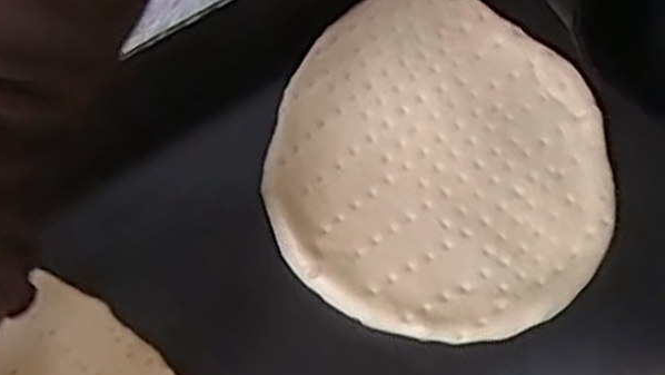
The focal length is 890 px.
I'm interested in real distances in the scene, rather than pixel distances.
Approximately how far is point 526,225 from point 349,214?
68mm

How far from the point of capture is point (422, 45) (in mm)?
370

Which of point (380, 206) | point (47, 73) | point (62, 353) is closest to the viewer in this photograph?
point (47, 73)

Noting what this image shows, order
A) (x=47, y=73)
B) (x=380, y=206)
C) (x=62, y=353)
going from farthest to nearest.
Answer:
(x=380, y=206) > (x=62, y=353) > (x=47, y=73)

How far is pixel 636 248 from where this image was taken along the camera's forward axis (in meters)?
0.338

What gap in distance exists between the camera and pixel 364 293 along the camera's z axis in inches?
12.87

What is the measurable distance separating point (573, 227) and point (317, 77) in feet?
0.381

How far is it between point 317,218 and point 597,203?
0.108 metres

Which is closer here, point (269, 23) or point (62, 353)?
point (62, 353)

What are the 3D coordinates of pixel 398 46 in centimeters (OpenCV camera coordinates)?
(2.7, -5.9, 36.9)

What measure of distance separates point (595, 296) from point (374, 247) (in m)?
0.083

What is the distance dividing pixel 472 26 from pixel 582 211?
9.0 cm

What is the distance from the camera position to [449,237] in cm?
34.1

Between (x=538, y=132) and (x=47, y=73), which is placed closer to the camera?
(x=47, y=73)

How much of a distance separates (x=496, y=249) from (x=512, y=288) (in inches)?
0.63

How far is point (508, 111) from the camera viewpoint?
14.23 inches

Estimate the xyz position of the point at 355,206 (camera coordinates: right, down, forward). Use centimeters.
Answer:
(0.9, 0.7, 34.3)

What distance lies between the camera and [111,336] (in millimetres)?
317

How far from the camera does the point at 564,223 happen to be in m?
0.344

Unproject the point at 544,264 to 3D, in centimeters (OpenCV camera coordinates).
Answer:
(8.0, 2.9, 33.9)

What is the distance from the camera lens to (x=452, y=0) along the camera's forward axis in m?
0.376

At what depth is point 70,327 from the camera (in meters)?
0.314
